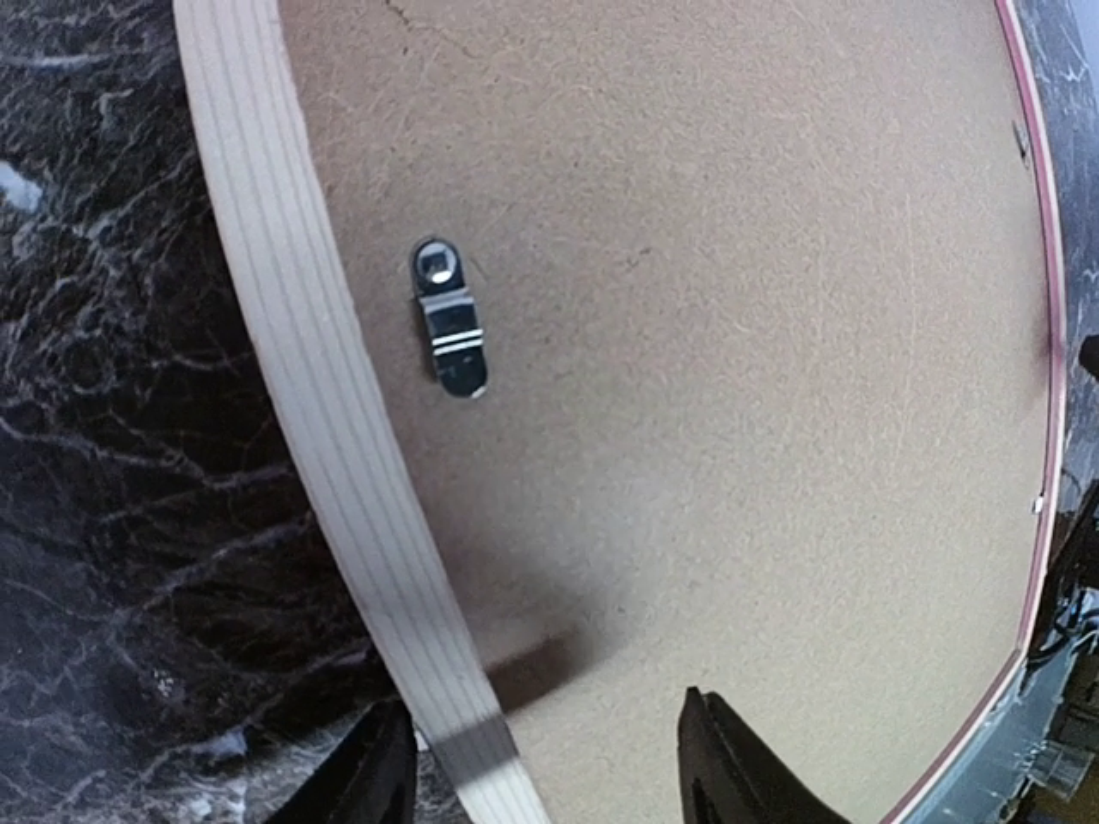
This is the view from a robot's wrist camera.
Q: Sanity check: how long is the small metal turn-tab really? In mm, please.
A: 25
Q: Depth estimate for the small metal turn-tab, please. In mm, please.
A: 89
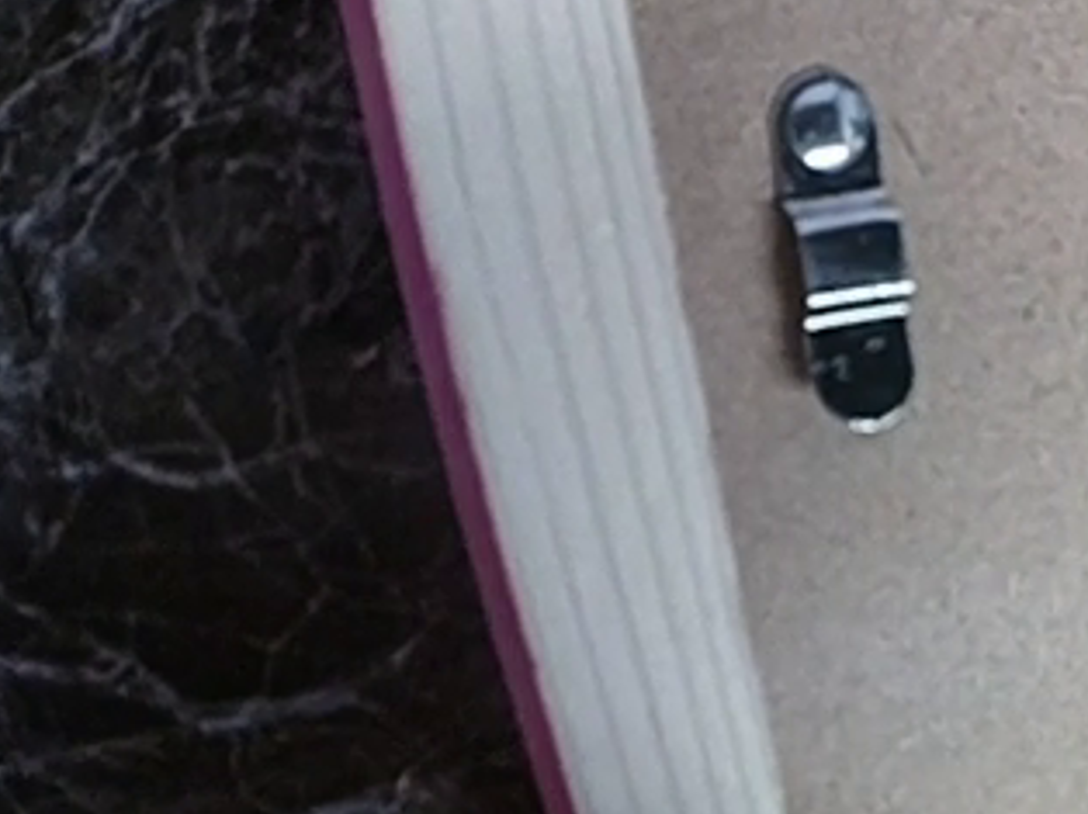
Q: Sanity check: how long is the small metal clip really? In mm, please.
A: 28
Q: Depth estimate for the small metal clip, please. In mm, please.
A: 86
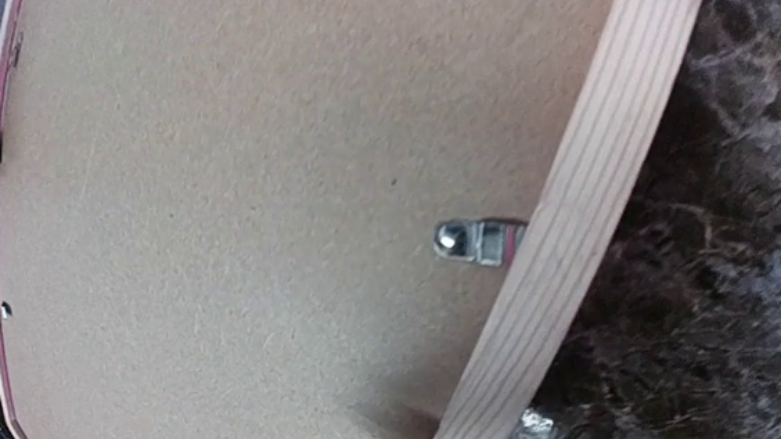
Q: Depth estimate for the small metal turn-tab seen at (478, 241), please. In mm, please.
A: 103
